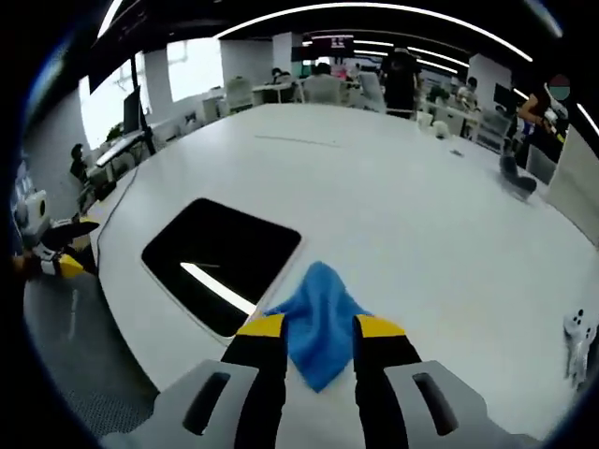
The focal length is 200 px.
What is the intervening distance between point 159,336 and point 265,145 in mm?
489

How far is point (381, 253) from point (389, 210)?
0.289ft

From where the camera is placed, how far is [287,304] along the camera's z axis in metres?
0.170

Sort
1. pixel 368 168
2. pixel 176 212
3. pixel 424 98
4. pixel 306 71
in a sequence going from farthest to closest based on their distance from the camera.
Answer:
pixel 306 71, pixel 424 98, pixel 368 168, pixel 176 212

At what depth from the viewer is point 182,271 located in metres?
0.206

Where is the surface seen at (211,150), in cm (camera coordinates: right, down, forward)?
(-29.7, -23.6, 50.5)

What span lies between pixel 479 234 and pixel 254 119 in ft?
2.929

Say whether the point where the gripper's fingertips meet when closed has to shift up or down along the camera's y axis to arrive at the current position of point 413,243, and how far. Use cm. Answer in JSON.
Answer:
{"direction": "up", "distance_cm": 3.6}

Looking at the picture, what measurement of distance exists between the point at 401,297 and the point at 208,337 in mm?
203

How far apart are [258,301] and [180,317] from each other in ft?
0.318

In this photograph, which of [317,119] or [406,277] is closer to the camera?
[406,277]

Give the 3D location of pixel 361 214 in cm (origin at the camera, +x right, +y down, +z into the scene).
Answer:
(7.4, -2.1, 27.8)

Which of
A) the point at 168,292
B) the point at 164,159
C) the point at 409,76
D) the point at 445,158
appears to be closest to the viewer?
the point at 168,292

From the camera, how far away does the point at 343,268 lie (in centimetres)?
21.4

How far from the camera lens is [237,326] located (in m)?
0.162

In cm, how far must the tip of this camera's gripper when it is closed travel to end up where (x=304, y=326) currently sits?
4.4

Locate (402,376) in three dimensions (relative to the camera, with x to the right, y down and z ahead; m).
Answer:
(0.033, 0.052, 0.050)

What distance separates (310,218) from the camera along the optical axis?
0.900 feet

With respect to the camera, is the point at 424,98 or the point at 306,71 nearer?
the point at 424,98

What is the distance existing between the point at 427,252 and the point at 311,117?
0.711 metres

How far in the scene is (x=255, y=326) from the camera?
8.8 cm

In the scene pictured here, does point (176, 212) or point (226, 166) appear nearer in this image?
point (176, 212)

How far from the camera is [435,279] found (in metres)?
0.195

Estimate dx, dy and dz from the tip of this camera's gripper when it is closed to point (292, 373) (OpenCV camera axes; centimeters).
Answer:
(-2.7, 6.9, 0.9)

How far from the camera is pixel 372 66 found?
11.551 feet

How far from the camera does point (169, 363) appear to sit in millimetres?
128

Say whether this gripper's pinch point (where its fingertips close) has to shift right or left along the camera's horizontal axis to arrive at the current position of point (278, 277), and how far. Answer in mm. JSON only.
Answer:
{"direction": "left", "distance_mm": 45}
